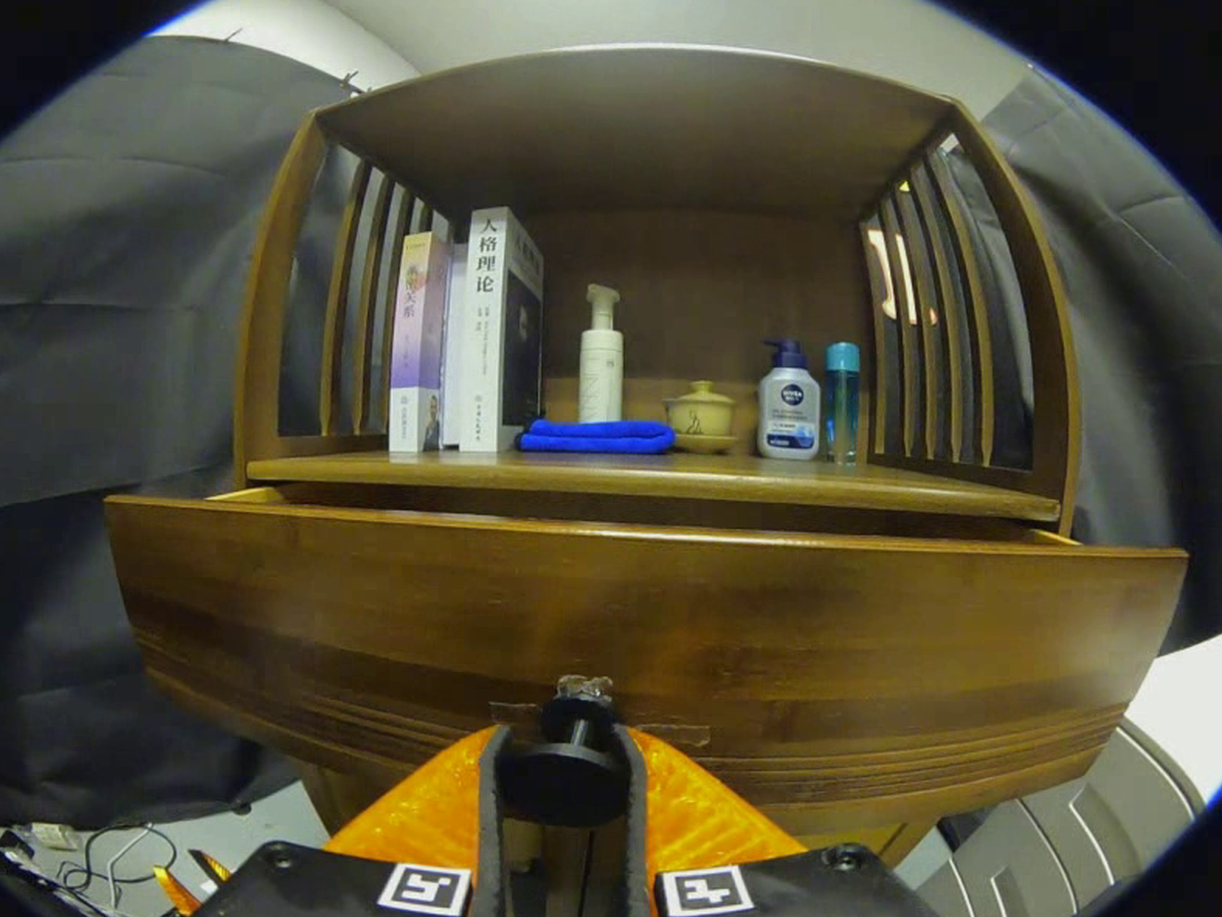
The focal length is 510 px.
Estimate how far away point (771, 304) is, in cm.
51.7
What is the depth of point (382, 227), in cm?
40.0
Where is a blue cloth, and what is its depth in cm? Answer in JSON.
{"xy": [628, 435], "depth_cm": 44.1}
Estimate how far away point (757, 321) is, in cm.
52.6
